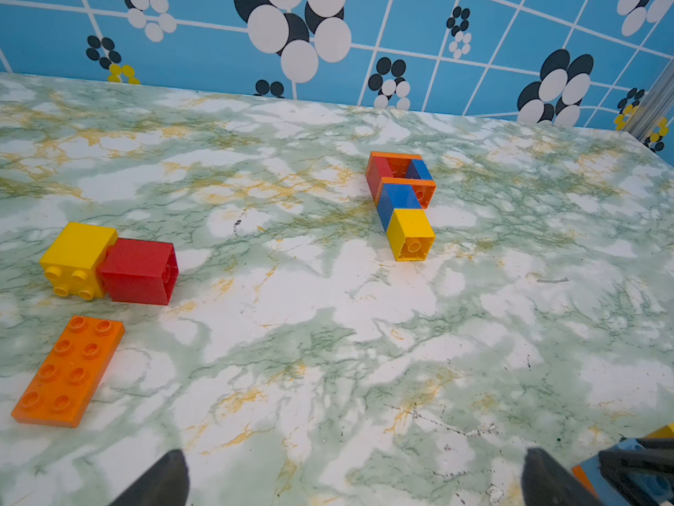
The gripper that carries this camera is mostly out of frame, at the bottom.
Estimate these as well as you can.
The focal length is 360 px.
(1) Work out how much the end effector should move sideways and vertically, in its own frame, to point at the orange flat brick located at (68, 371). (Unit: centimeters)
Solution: The sideways and vertical offset from the gripper's axis to the orange flat brick located at (68, 371) is 17.2 centimeters left and 6.8 centimeters down.
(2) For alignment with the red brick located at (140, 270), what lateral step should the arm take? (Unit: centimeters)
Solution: Compared with the fingertips, the red brick located at (140, 270) sits off to the side by 14.7 centimeters left.
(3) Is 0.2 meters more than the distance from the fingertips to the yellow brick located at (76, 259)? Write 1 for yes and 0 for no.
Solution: 0
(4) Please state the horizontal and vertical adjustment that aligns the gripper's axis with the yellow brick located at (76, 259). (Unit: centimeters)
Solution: To line the gripper up with the yellow brick located at (76, 259) in its own frame, it should move 18.8 centimeters left and 2.3 centimeters down.
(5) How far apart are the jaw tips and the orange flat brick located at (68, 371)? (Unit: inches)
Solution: Measured from the fingertips, the orange flat brick located at (68, 371) is 8.5 inches away.
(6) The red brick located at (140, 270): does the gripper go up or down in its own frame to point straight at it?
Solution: To aim directly at the red brick located at (140, 270), the end effector must shift, in its own frame, down.
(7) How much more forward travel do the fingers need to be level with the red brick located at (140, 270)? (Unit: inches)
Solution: The forward distance from the fingertips along the gripper's pointing direction to the red brick located at (140, 270) is 6.5 inches.
